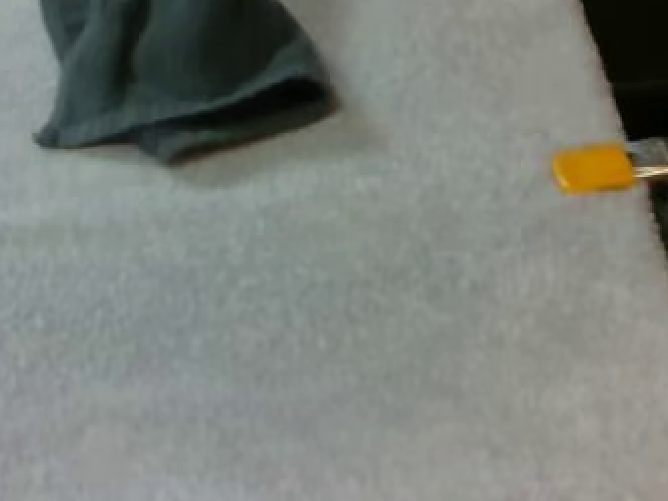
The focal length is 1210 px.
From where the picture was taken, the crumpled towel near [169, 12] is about 64.4 cm away.
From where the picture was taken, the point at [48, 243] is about 56.7 cm away.
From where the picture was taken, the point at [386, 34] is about 66.5 cm away.
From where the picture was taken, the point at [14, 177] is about 60.3 cm away.
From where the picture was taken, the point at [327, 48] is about 65.9 cm away.
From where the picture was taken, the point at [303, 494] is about 45.9 cm away.
